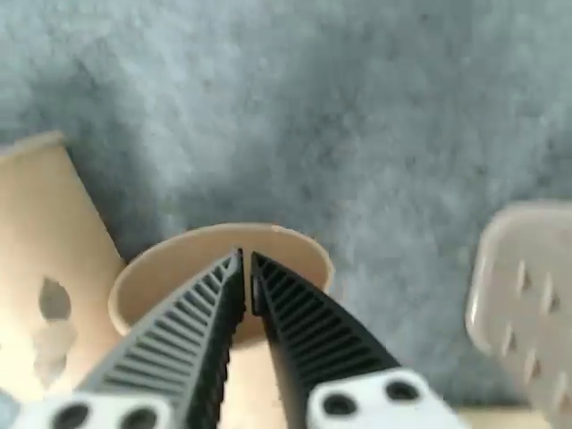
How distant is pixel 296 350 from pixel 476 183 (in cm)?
11.4

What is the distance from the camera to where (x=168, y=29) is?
14.9cm

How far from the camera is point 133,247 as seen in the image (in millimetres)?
180

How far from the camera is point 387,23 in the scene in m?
0.144

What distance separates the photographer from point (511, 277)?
0.153 m

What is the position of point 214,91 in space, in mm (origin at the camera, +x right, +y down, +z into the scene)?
(-24, -46, 155)

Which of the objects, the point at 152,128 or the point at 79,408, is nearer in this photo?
the point at 79,408

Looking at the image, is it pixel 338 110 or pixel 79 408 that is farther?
pixel 338 110

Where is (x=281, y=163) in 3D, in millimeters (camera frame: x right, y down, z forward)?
(2, -19, 165)

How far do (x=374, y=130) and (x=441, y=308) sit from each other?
0.289 ft

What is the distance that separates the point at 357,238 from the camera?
0.175 meters

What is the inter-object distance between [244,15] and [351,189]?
0.077 m

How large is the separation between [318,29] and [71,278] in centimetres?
12.6

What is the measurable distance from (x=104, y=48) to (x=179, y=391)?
0.129m

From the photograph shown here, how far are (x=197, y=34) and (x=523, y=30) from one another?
11.6cm

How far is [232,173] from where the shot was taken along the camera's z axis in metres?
0.168

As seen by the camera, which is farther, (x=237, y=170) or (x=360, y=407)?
(x=237, y=170)

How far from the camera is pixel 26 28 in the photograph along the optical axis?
15.0 cm

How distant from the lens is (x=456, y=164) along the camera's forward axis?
16.2cm

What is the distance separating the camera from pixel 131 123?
0.533 ft

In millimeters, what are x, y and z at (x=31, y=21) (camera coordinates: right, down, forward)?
(-90, -69, 149)
